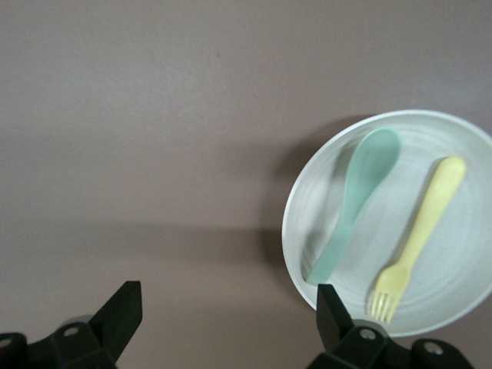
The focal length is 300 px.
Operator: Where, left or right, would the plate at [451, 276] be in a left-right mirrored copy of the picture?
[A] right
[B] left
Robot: [B] left
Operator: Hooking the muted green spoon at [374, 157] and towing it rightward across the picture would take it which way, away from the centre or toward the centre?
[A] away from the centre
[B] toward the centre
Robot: [A] away from the centre
